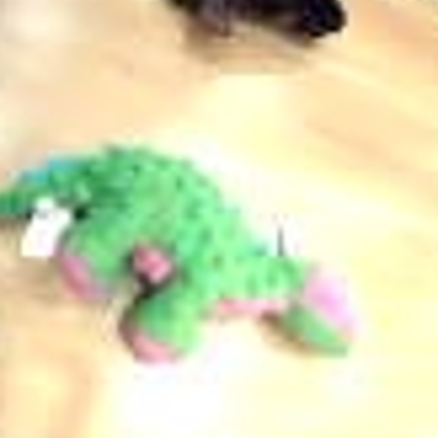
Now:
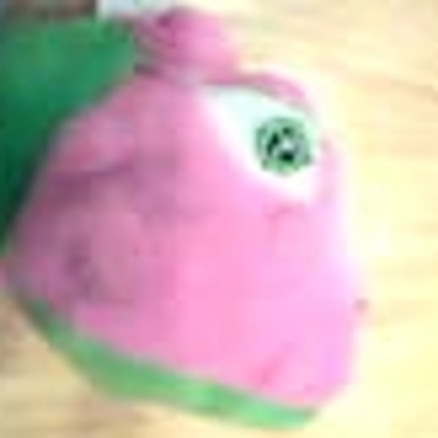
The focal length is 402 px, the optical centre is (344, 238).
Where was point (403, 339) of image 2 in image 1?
[368, 358]
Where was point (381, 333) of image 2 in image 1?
[360, 355]
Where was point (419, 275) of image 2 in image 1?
[371, 334]
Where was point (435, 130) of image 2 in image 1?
[373, 283]
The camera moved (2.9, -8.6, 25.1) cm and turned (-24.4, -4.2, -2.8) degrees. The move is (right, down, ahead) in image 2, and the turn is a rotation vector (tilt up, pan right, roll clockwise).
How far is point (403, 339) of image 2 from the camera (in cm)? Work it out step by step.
Same point in image 1: (368, 358)
Lens distortion: small
Without the rotation = (368, 358) rotated by (24.4, 4.2, 2.8) degrees = (395, 185)
Shift in y = 185 − 339 = -154 px
Pixels from centre = 185 − 238 = -53 px
Depth = (focal length × move down − pixels from centre × move ahead) / shift = (402 × (-8.6) − (-53) × 25.1) / (-154) = (-3457.2 − (-1330.3)) / (-154) = -2126.9 / (-154) = 13.8 cm
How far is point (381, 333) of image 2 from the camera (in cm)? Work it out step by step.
Same point in image 1: (360, 355)
Lens distortion: small
Without the rotation = (360, 355) rotated by (24.4, 4.2, 2.8) degrees = (388, 182)
Shift in y = 182 − 333 = -151 px
Pixels from centre = 182 − 238 = -56 px
Depth = (focal length × move down − pixels from centre × move ahead) / shift = (402 × (-8.6) − (-56) × 25.1) / (-151) = (-3457.2 − (-1405.6)) / (-151) = -2051.6 / (-151) = 13.6 cm
